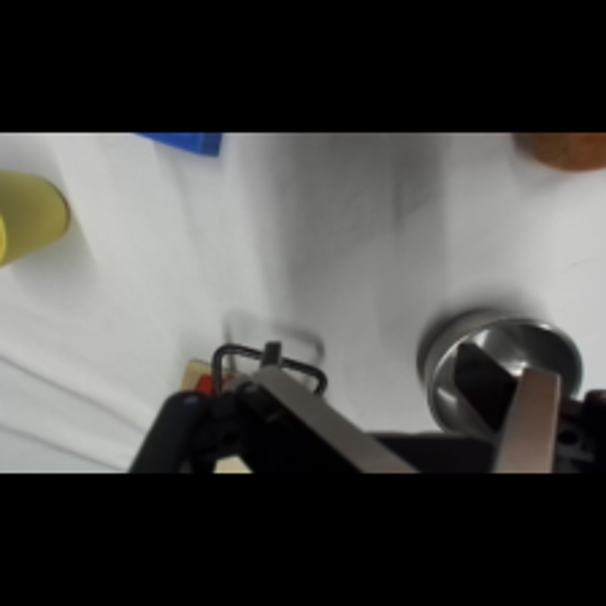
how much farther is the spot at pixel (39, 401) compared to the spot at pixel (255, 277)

~4.8 centimetres

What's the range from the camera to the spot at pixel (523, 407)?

~9.1 centimetres

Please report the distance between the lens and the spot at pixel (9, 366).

~34.1 centimetres

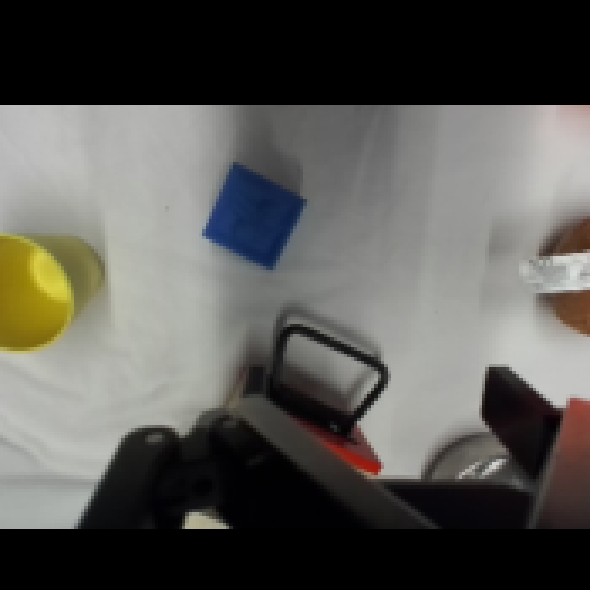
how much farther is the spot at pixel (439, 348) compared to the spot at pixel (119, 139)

~5.8 centimetres

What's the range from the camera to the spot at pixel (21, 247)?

~32.0 centimetres

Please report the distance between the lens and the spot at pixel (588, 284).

~29.6 centimetres

